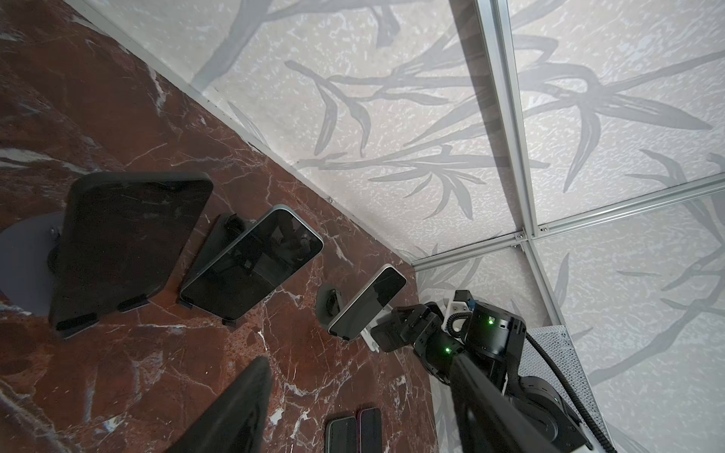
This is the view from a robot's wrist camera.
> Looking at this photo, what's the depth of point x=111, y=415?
about 0.213 m
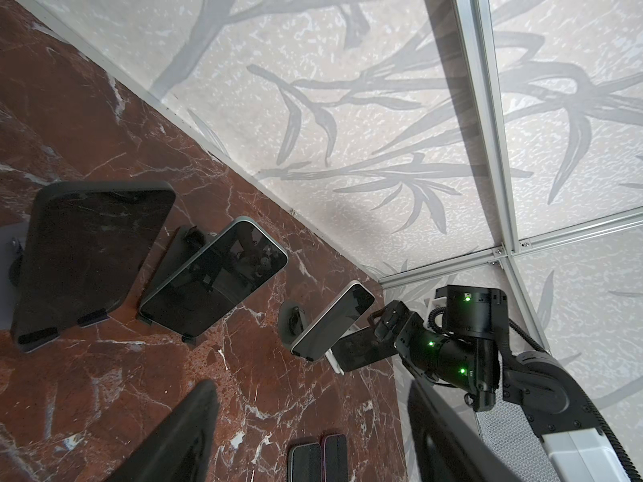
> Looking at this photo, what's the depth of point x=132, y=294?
about 0.281 m
